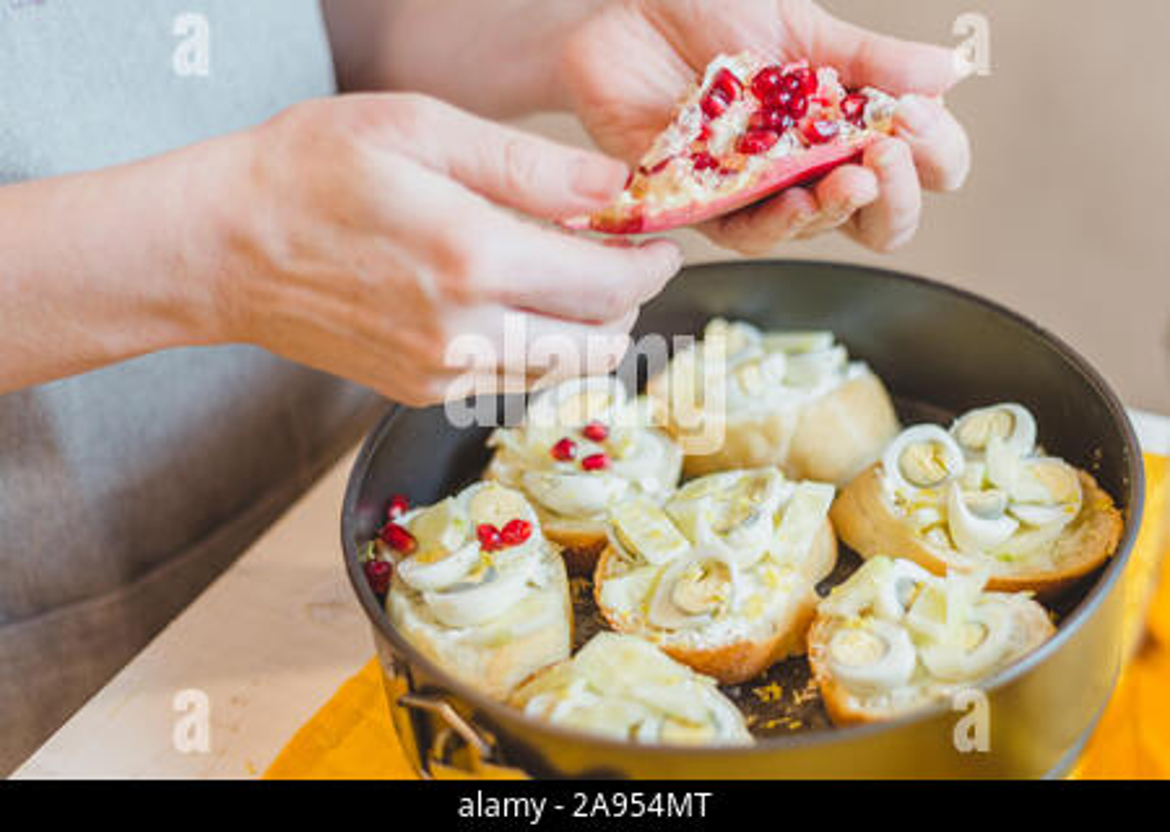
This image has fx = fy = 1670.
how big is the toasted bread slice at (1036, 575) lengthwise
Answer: 83 millimetres.
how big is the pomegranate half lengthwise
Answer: 101 millimetres.
